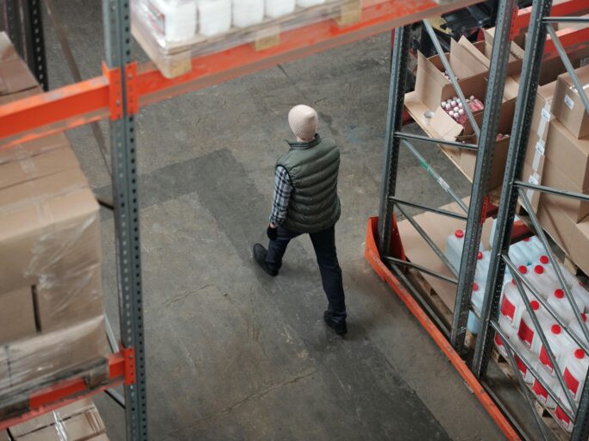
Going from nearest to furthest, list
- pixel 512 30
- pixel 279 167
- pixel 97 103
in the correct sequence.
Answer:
pixel 97 103
pixel 512 30
pixel 279 167

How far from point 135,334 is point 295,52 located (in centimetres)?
174

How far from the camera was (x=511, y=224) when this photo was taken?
21.9 ft

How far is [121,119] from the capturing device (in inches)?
177

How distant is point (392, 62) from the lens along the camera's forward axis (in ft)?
23.9

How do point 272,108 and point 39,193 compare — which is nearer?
point 39,193

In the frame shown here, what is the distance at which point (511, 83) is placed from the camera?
7143mm

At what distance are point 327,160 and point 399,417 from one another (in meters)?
2.02

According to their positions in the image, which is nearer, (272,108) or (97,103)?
(97,103)

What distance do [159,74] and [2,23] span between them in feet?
22.3

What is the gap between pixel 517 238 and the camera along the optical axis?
7614 mm

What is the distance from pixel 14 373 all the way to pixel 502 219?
3374 mm

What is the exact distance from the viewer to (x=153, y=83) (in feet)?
14.8

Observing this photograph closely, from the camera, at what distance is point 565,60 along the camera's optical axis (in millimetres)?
5593

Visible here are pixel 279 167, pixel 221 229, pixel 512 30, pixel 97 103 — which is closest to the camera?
pixel 97 103

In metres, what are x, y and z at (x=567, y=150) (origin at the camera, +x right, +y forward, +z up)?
(1.74, 6.18, 0.45)

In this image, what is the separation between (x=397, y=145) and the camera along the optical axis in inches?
306

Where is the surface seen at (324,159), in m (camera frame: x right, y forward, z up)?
(0.22, 7.13, 0.45)

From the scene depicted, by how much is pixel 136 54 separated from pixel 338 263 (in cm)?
436

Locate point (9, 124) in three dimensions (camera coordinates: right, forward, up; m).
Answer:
(-1.23, 4.22, 0.42)

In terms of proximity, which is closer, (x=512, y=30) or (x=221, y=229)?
(x=512, y=30)

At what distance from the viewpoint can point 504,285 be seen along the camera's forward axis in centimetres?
737

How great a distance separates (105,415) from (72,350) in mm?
2485
